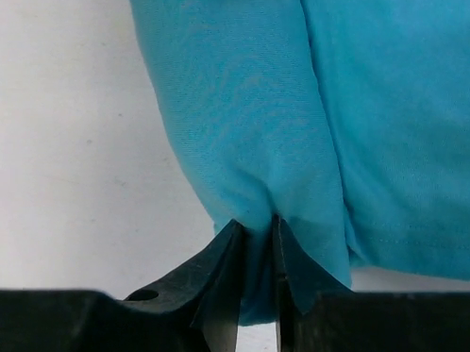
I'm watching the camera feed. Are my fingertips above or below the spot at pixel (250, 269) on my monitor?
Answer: In the image, the fingertips are above the spot at pixel (250, 269).
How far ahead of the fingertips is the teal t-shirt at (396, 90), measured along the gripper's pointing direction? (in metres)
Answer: 0.036 m along the approach axis.
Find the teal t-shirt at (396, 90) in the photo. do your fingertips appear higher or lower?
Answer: In the photo, the fingertips appear lower than the teal t-shirt at (396, 90).
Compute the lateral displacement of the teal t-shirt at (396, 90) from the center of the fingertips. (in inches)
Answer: Roughly 2.1 in to the right for the teal t-shirt at (396, 90).
